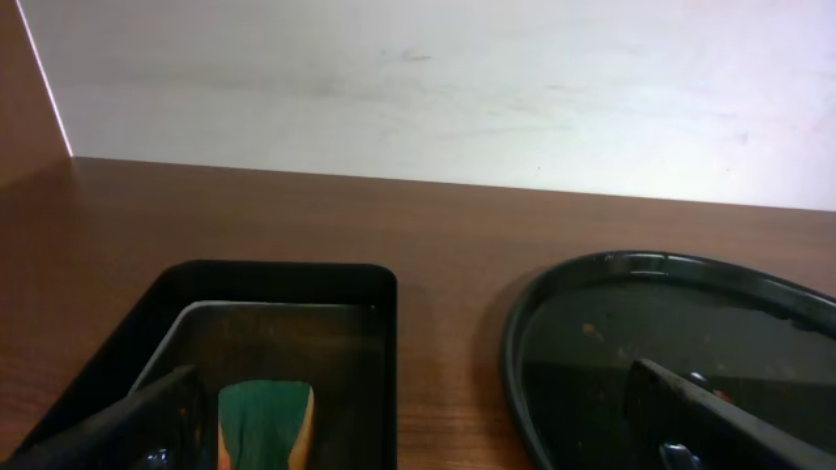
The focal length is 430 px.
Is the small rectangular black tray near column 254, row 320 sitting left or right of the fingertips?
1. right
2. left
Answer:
2.
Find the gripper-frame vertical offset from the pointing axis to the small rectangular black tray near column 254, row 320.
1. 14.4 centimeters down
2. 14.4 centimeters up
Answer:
1.
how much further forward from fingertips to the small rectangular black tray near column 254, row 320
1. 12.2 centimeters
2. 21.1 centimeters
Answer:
2.
